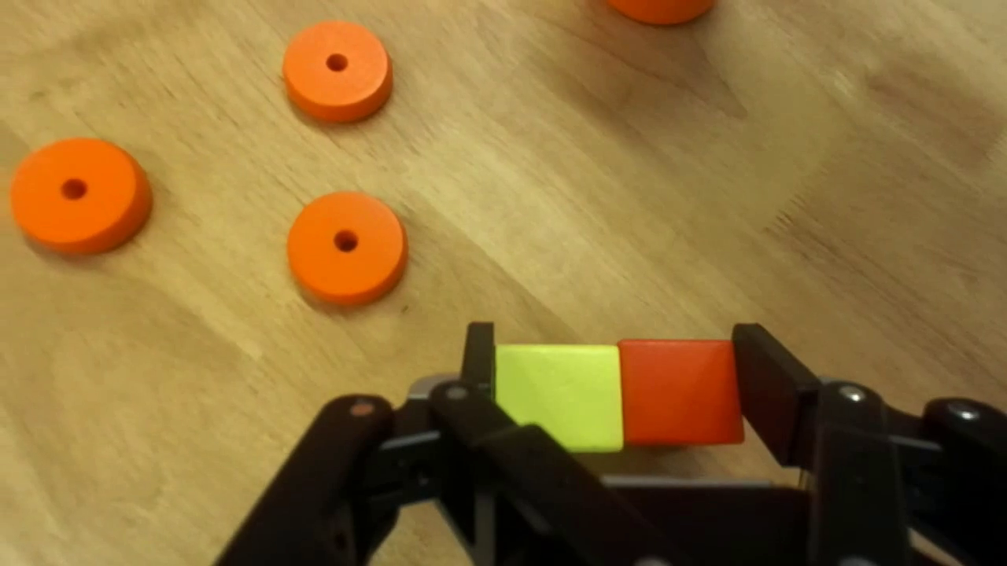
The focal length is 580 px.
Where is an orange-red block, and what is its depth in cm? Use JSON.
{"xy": [680, 382], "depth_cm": 16.1}
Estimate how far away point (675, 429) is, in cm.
15.9
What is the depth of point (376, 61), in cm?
20.0
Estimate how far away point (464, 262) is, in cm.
19.5
